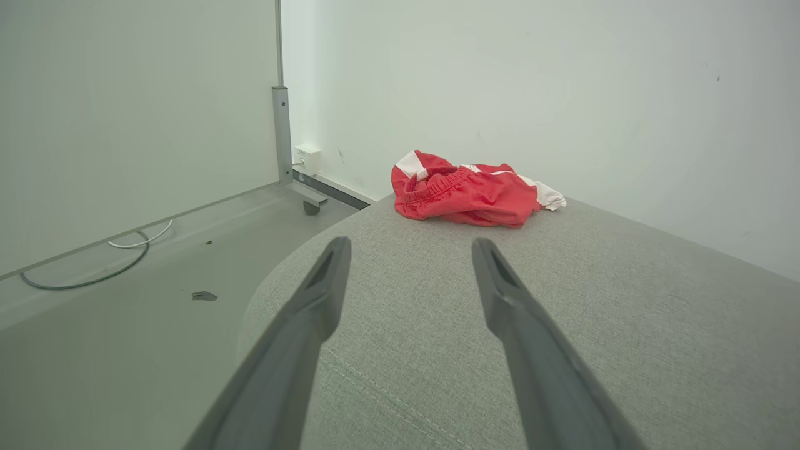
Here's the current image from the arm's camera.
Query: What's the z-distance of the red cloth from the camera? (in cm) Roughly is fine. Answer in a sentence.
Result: That's 35 centimetres.
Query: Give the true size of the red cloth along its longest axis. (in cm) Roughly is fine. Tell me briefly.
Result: About 20 centimetres, I think.
